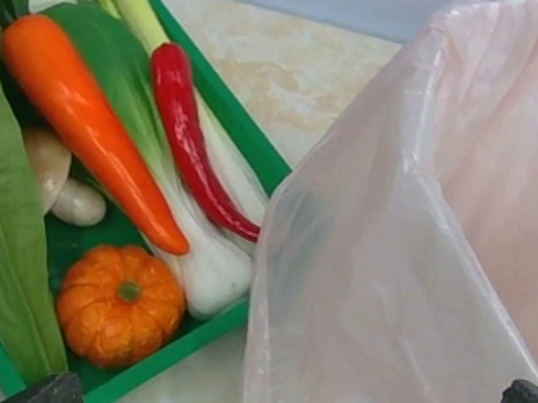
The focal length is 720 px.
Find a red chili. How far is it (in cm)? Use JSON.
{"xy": [175, 97], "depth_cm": 47.5}
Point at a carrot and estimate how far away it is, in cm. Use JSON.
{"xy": [44, 59], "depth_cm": 43.4}
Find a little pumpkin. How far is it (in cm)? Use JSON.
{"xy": [122, 292], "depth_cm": 43.8}
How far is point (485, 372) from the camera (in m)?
0.23
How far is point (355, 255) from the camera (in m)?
0.27
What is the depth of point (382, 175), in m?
0.25
